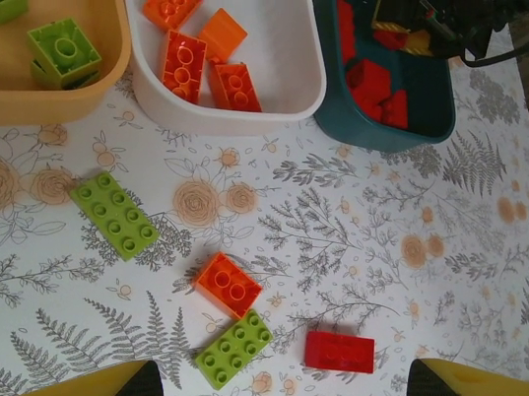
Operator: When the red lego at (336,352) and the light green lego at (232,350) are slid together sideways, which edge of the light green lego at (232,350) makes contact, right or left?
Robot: Right.
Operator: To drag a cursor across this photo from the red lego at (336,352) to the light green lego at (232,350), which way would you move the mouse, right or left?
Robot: Left.
